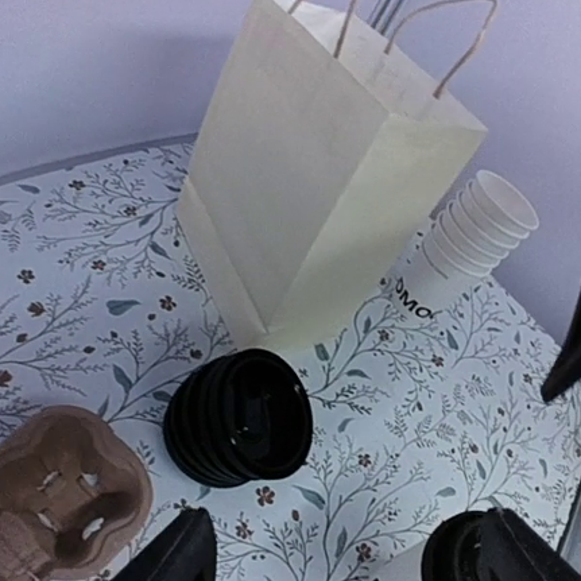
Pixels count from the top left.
How far forward along the gripper's pointing direction does the cream paper bag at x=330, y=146 sit relative to the gripper's fingertips? No need to be exact.
Answer:
23 cm.
The cream paper bag, left or right of the fingertips, and how much? No need to be exact.
Answer:
1 cm to the left.
which way in the cam pic up or down so the jaws face the cream paper bag
Answer:
Up.
